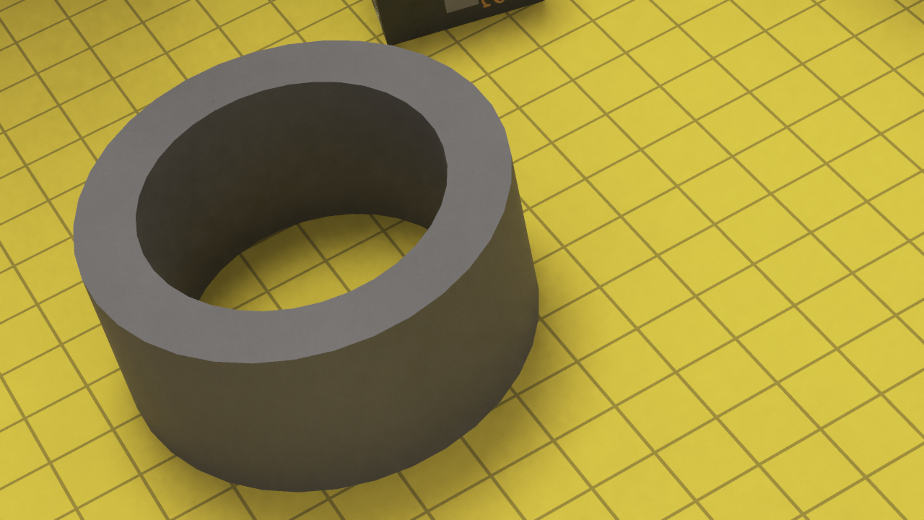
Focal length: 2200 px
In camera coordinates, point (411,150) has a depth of 55.3 cm.
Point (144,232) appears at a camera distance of 53.3 cm.
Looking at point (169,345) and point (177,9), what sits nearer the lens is point (169,345).
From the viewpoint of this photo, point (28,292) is 58.4 cm away.
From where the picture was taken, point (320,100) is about 55.4 cm away.
